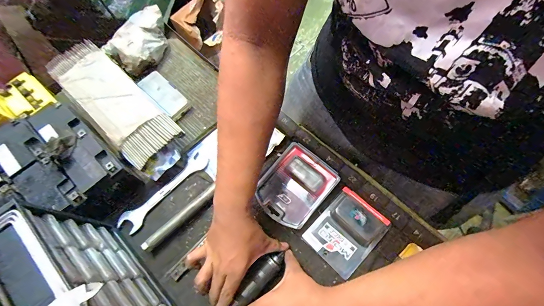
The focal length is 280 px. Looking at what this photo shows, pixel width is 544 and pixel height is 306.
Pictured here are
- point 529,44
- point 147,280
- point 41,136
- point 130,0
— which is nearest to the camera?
point 529,44

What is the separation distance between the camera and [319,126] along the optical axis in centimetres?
51.7

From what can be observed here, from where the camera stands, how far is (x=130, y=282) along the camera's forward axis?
40.7 cm

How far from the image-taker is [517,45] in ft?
0.62

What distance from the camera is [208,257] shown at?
0.43 m

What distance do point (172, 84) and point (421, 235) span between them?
0.58m

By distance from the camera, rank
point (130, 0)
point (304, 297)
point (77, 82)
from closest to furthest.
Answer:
point (304, 297)
point (77, 82)
point (130, 0)

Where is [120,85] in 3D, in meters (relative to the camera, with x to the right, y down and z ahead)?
(-0.304, -0.135, 0.552)

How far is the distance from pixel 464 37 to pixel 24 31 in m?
1.62

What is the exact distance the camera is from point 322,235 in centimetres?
49.4

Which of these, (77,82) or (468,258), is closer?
(468,258)

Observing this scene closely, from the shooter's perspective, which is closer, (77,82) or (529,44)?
(529,44)

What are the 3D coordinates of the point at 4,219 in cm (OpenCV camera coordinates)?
(-30.6, 7.6, 31.5)

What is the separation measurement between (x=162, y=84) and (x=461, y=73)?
0.57 meters

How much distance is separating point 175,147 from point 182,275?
22.8cm

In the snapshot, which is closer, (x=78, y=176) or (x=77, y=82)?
(x=78, y=176)

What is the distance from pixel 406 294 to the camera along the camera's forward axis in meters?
0.30

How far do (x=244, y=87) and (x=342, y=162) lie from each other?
0.847 ft

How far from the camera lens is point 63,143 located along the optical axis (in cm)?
46.2

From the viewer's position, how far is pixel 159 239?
19.06 inches

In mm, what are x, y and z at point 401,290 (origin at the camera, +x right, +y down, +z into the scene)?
(142, 151, 302)

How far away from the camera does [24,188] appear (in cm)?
44.7

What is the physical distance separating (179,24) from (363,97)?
39.83 inches
